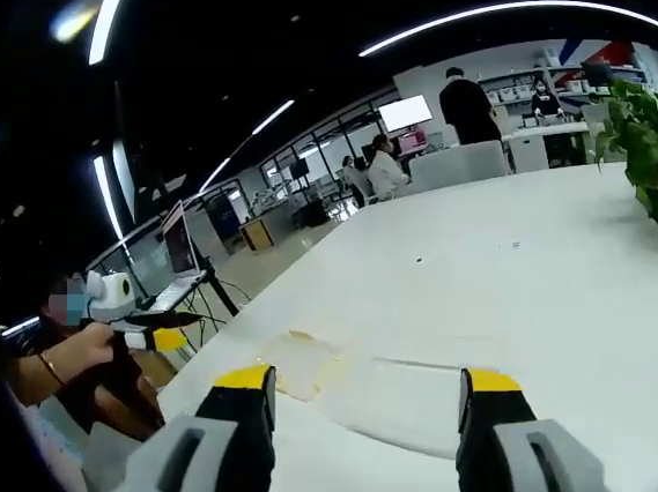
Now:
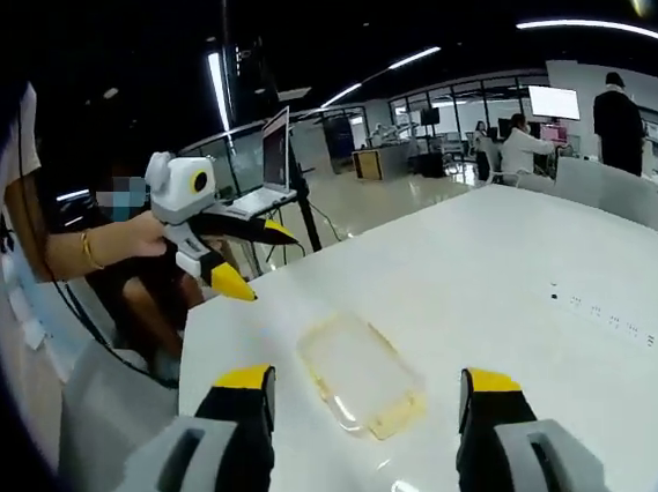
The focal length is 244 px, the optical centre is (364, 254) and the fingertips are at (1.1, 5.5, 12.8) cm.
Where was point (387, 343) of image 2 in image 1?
[309, 336]
